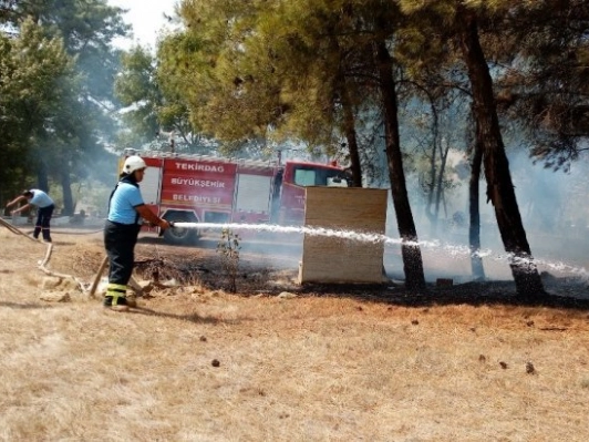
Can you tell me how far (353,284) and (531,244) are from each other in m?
23.7

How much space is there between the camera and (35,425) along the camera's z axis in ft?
11.6

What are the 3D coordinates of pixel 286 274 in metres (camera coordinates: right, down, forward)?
(-0.16, 1.02, 11.79)

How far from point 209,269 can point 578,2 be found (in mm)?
7918

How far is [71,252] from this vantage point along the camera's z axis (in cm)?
1180

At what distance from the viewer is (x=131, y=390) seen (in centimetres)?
418

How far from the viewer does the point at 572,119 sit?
1089 cm

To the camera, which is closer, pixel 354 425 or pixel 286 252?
pixel 354 425

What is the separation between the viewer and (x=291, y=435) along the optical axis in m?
3.56

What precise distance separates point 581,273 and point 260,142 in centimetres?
814

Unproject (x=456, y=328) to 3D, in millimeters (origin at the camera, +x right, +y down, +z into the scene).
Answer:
(1673, 1108, 6233)

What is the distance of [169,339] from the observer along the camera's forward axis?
548 cm

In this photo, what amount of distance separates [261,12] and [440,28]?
2.60 meters

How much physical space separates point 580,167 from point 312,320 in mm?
41416

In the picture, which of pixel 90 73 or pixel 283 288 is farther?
pixel 90 73

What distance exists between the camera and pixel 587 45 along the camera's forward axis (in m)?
9.02

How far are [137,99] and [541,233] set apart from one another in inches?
964

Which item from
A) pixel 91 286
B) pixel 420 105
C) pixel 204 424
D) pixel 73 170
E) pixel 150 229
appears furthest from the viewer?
pixel 73 170

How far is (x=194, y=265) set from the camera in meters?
12.6

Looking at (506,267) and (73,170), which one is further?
(73,170)

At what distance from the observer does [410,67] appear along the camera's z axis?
9534mm

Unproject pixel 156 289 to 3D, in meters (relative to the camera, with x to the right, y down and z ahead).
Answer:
(-1.92, 0.96, 8.62)

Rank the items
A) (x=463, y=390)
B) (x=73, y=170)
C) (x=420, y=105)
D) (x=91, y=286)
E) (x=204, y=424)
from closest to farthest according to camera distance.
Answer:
1. (x=204, y=424)
2. (x=463, y=390)
3. (x=91, y=286)
4. (x=420, y=105)
5. (x=73, y=170)
